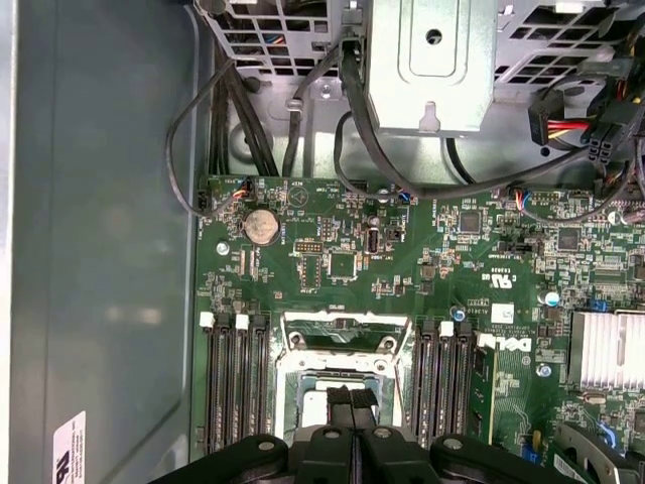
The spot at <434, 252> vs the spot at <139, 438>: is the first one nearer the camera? No.
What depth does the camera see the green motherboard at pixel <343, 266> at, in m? 0.238 m.
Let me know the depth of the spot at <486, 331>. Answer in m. 0.236 m.
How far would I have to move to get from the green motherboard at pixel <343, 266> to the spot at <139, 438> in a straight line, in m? 0.136 m.
